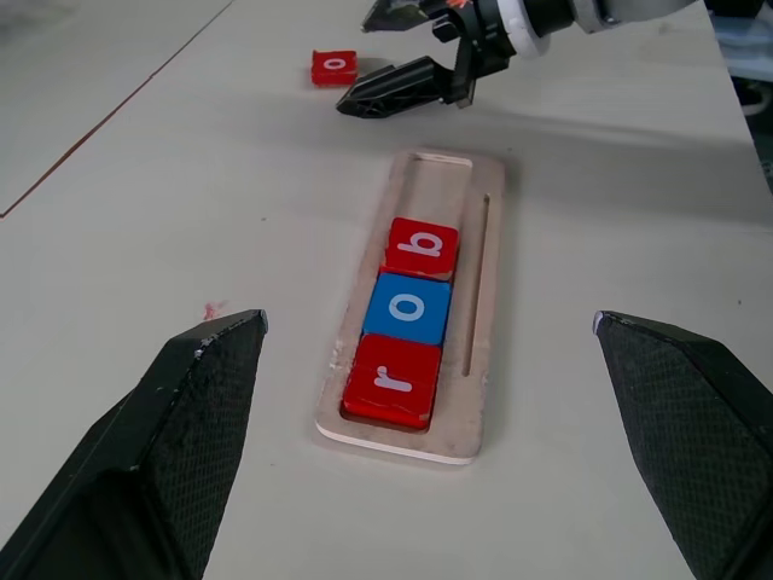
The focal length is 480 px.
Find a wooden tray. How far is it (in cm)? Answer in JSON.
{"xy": [443, 187], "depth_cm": 24.2}
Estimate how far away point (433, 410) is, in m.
0.169
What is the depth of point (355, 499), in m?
0.154
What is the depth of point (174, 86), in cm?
29.8
